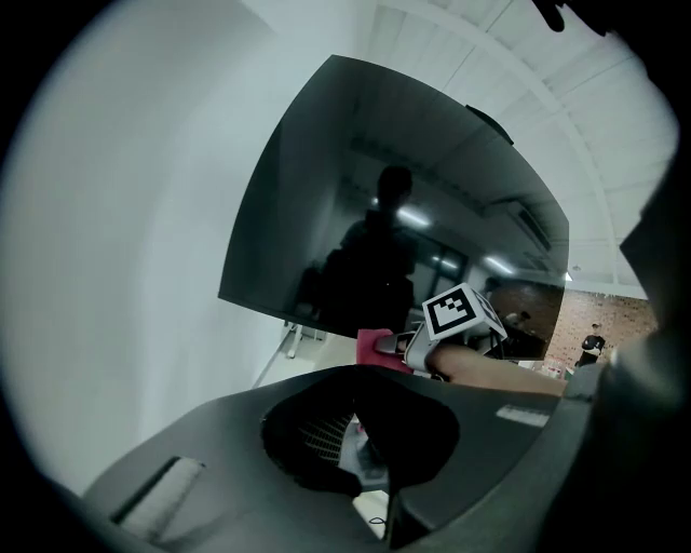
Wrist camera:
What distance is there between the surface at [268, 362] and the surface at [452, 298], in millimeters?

About 1570 millimetres.

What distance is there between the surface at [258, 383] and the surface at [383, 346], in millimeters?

About 1280 millimetres.

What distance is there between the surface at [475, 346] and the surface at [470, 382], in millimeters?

About 57 millimetres.

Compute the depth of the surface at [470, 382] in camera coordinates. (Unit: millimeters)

It's roughly 122 millimetres from the lens.

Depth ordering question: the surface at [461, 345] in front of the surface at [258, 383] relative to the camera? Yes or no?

Yes

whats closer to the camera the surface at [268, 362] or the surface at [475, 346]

Closer: the surface at [475, 346]

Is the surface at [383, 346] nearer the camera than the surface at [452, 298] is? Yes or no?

No

